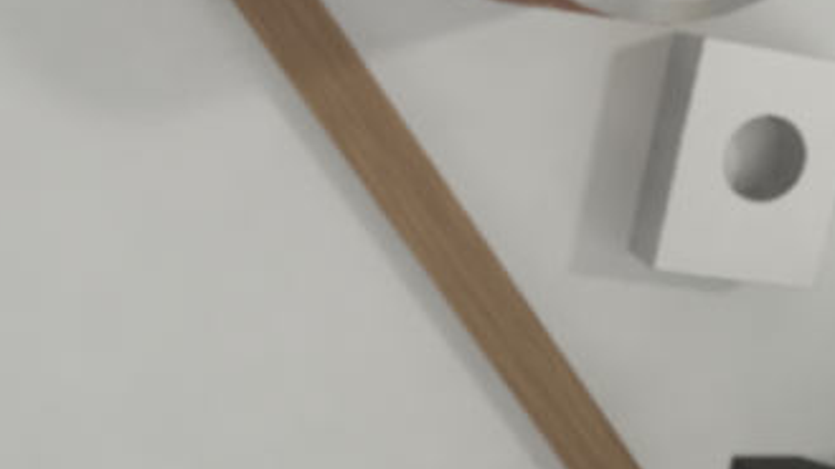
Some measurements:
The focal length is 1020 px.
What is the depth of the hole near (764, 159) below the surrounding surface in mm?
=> 15 millimetres
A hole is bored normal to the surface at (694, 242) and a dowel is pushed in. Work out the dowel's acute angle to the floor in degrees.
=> 90 degrees
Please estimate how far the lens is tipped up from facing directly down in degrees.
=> 16 degrees
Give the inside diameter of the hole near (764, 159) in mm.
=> 24 millimetres
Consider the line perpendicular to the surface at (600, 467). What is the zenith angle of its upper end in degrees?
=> 0 degrees
